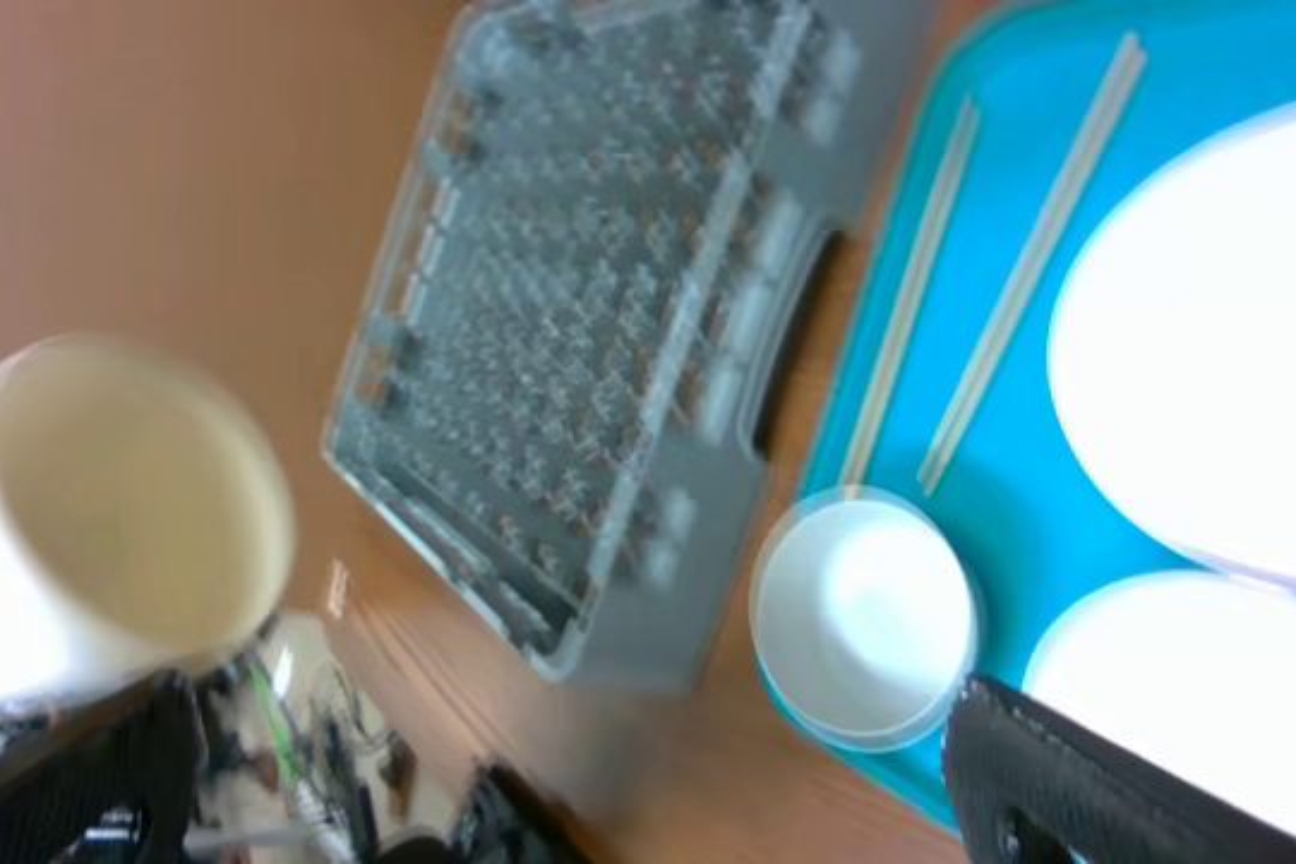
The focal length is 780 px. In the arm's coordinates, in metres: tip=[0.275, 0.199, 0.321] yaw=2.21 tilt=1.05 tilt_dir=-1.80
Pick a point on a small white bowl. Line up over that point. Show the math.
Small white bowl: at (867, 625)
Where the gripper would land: (1195, 682)
Offset right in the image ≈ -0.142 m
Offset up in the image ≈ 0.027 m
Image right, in the arm's axes = (cos(yaw), sin(yaw)) = (cos(2.21), sin(2.21)) = (-0.597, 0.803)
Image up, in the arm's axes = (-sin(yaw), cos(yaw)) = (-0.803, -0.597)
Move = offset right * image right + offset up * image up = -0.142 * (-0.597, 0.803) + 0.027 * (-0.803, -0.597) = (0.063, -0.130) m
New position = tip + move = (0.275, 0.199) + (0.063, -0.130) = (0.338, 0.069) m
Distance to move = sqrt(0.063^2 + (-0.130)^2) = 0.144 m
Lined up before moving (within 0.02 m)? 0.144 >= 0.02, so no
